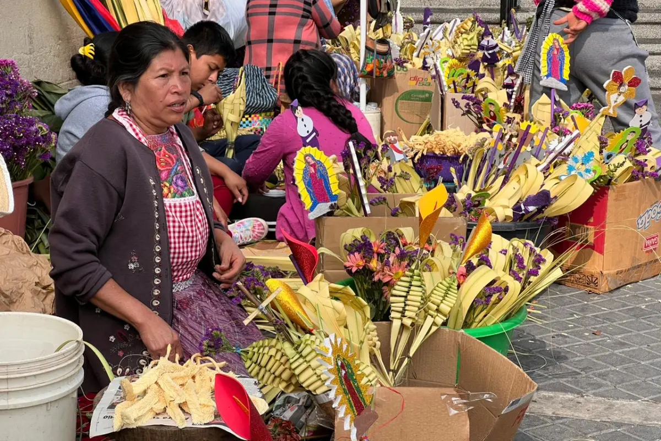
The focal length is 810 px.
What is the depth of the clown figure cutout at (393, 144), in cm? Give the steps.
Edge pixels: (389, 130), (400, 161)
Real size ~ 16.0 cm
Apparent size = sqrt((400 - 389)**2 + (161 - 130)**2) = 33 px
Depth = focal length * real size / apparent size = 810 * 16.0 / 33 = 392.7 cm
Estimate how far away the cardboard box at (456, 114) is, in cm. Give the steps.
Edge pixels: (464, 93), (464, 132)
Real size ~ 27.6 cm
Apparent size = 132 - 93 = 39 px
Depth = focal length * real size / apparent size = 810 * 27.6 / 39 = 573.2 cm
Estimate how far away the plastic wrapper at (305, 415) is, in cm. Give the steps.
Edge pixels: (277, 397), (331, 435)
Real size ~ 20.3 cm
Apparent size = sqrt((331 - 277)**2 + (435 - 397)**2) = 66 px
Depth = focal length * real size / apparent size = 810 * 20.3 / 66 = 249.1 cm
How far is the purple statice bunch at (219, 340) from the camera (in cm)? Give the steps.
Edge pixels: (199, 348), (236, 348)
Real size ~ 11.6 cm
Apparent size = 236 - 199 = 37 px
Depth = focal length * real size / apparent size = 810 * 11.6 / 37 = 253.9 cm
